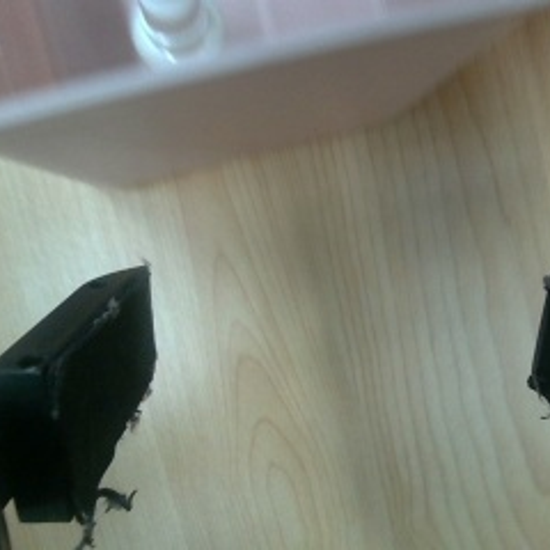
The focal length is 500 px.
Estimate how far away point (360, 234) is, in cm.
22.0
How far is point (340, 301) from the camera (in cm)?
22.1
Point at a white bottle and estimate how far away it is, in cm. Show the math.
Position in the image: (186, 40)
Endpoints: (131, 33), (221, 33)
Apparent size = 221 - 131 = 90 px
Actual size ~ 3.7 cm
Depth = focal length * actual size / apparent size = 500 * 3.7 / 90 = 20.6 cm
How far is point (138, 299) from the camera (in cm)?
9.0
